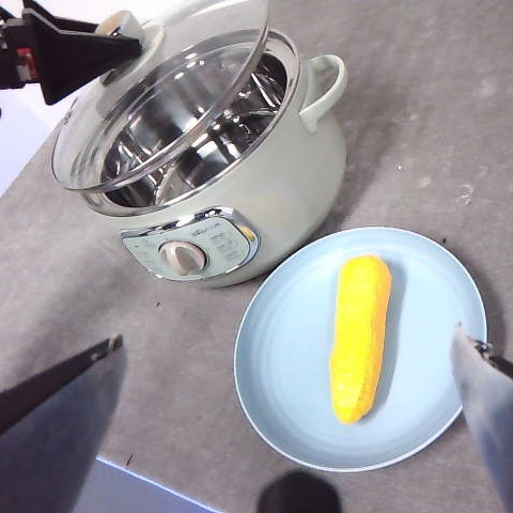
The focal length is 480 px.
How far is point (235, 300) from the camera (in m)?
0.469
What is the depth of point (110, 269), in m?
0.581
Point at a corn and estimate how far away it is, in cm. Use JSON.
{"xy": [360, 335], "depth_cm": 35.0}
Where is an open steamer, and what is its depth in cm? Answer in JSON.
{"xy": [263, 192], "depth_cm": 39.1}
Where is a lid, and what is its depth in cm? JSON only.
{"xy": [167, 87], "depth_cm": 50.1}
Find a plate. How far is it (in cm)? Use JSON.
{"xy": [283, 322], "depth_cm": 42.1}
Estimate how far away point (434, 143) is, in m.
0.477
